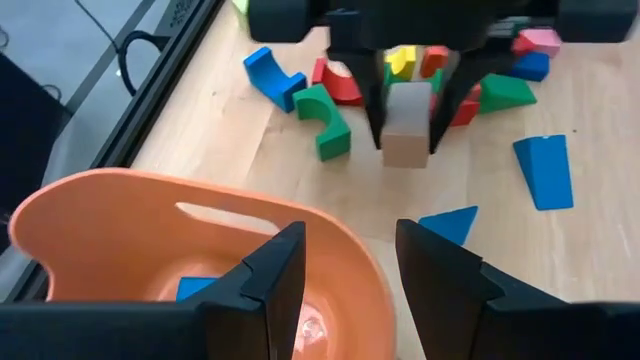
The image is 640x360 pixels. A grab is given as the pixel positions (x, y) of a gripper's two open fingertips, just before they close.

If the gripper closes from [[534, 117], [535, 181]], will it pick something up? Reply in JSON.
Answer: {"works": false, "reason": "finger_hits_object"}

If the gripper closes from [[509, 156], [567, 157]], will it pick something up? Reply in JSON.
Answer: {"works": true}

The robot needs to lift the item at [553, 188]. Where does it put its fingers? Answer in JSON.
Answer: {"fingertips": [[513, 172], [574, 167]]}

